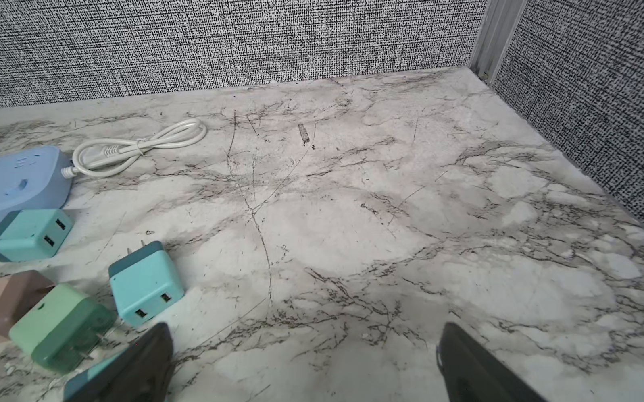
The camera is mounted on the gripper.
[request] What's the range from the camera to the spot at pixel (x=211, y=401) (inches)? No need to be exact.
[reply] About 7 inches from the camera.
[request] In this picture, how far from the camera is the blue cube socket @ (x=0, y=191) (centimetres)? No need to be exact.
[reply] Around 25 centimetres.
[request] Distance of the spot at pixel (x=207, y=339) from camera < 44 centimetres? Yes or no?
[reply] yes
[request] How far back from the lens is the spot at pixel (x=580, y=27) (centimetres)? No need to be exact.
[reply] Around 35 centimetres.
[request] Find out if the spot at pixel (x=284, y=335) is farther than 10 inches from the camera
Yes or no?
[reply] no
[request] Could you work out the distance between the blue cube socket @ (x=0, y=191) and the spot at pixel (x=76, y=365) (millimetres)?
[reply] Just about 201 millimetres.
